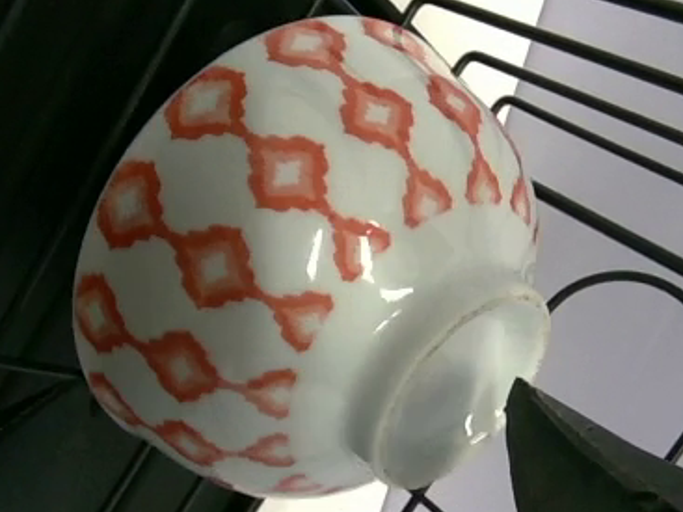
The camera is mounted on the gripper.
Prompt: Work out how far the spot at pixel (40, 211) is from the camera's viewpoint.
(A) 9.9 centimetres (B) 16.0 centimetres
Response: B

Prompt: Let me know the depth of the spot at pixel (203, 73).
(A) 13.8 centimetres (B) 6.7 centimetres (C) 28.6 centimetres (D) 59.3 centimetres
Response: A

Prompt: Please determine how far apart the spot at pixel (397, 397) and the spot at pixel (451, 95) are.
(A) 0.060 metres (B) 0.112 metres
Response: A

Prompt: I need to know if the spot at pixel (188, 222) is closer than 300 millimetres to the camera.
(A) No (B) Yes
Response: B

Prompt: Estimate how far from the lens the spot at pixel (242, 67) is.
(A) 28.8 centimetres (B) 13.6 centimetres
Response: B

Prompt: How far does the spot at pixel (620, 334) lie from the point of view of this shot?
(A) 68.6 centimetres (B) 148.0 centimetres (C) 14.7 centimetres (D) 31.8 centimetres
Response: D

